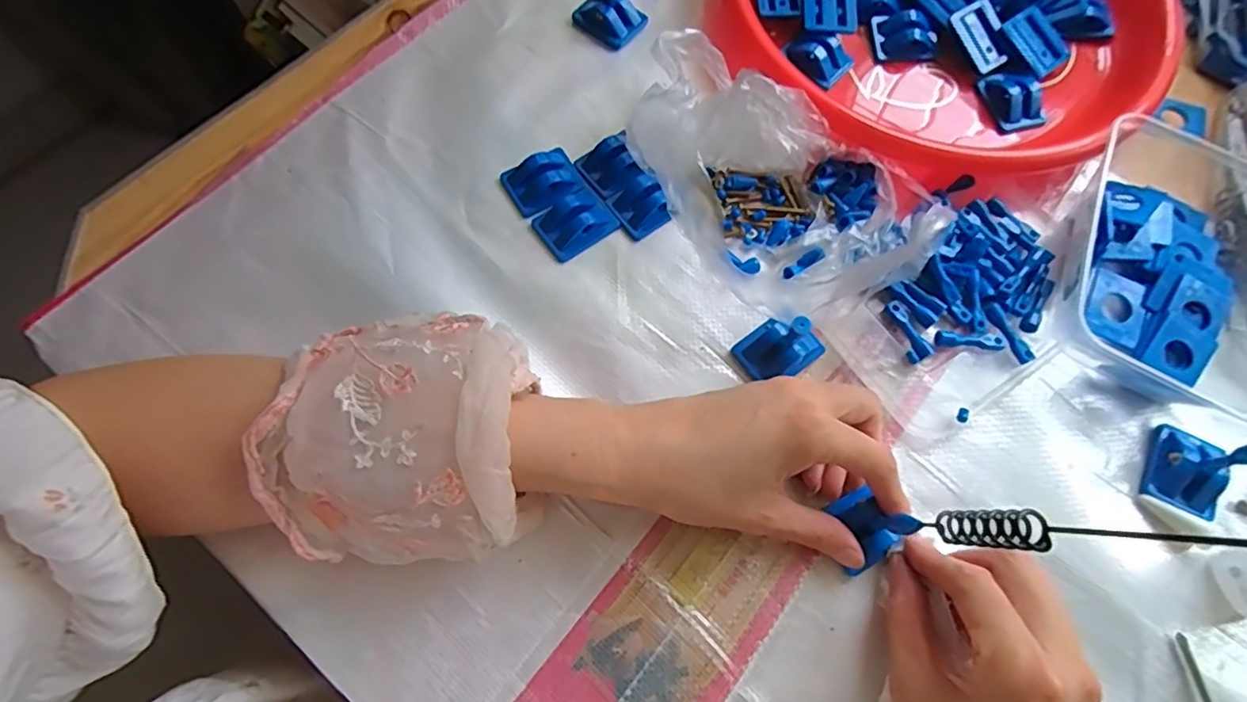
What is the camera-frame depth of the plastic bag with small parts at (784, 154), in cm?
34.8
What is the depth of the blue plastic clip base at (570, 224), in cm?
35.6
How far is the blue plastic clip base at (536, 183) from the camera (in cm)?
36.5
